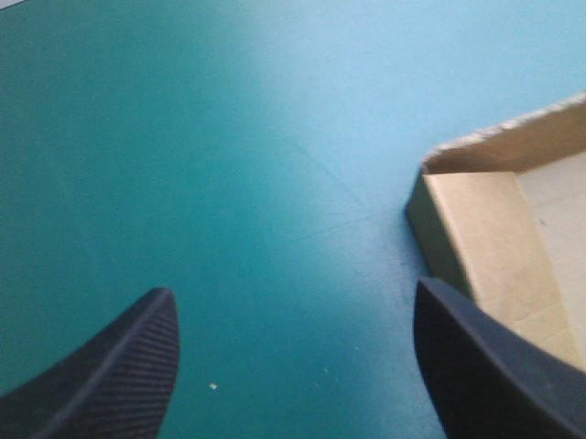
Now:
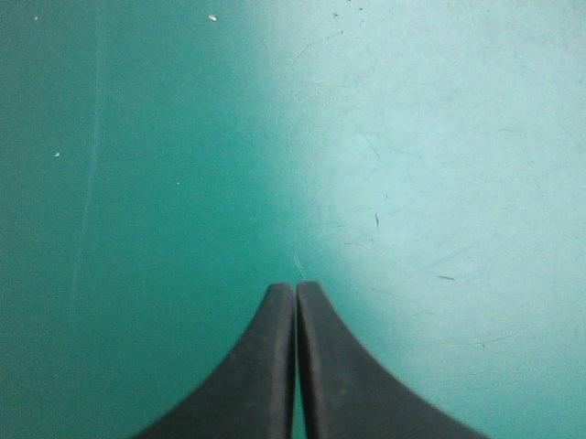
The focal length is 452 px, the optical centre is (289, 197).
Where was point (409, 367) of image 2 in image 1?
out of view
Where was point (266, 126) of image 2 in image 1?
out of view
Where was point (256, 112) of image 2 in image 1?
out of view
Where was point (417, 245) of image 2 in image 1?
out of view
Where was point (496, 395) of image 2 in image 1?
out of view
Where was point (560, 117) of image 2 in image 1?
out of view
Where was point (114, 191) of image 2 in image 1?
out of view
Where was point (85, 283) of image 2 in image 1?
out of view
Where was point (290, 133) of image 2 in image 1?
out of view
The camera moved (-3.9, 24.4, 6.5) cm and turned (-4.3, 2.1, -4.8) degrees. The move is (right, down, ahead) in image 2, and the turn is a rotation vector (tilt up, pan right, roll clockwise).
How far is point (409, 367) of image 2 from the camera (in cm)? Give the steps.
In image 1: out of view, so can't triangulate
Depth ≈ 26.3 cm
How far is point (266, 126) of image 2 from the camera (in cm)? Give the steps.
In image 1: out of view, so can't triangulate
Depth ≈ 29.2 cm
